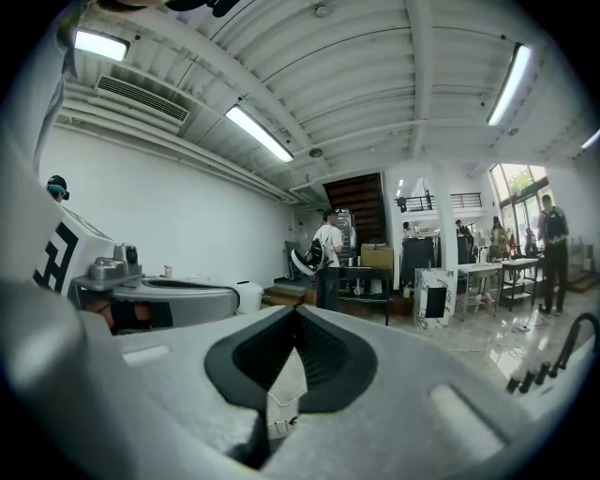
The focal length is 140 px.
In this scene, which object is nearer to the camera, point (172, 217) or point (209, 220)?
point (172, 217)

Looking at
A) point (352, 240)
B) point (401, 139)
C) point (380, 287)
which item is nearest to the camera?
point (401, 139)

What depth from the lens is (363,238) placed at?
385.8 centimetres

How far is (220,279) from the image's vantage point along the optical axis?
7.511ft

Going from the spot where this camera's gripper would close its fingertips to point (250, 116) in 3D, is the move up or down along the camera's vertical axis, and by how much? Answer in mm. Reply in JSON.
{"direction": "up", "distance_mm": 1374}

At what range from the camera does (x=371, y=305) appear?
215.2 centimetres

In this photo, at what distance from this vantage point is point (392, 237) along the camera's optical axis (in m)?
2.413

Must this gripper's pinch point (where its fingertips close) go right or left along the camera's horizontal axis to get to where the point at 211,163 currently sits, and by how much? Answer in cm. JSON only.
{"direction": "left", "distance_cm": 137.7}

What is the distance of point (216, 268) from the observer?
88.31 inches

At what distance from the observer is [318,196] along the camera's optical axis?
13.719 feet

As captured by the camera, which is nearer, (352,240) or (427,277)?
(427,277)

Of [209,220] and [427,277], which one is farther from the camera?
[209,220]

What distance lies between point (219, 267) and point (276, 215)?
6.718 feet

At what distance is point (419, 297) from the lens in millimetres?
1524

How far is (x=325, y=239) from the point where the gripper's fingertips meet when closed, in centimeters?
175.4

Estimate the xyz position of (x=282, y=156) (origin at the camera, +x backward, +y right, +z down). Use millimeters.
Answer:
(-1987, -225, -1214)

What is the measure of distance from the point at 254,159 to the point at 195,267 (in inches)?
87.84

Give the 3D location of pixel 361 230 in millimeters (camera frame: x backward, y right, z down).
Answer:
(-3898, 1852, -165)

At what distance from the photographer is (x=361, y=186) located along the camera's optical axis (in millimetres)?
3066

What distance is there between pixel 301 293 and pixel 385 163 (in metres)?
3.090

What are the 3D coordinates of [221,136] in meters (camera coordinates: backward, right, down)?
(-1.828, -1.204, -1.584)

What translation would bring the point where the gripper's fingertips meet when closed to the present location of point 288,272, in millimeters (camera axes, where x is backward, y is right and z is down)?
(-3996, -264, 1026)

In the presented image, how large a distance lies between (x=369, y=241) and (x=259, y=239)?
2.628 m

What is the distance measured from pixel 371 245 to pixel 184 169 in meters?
3.801

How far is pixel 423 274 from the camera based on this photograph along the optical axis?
4.933ft

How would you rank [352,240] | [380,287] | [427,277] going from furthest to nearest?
[352,240], [380,287], [427,277]

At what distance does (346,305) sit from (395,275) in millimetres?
1031
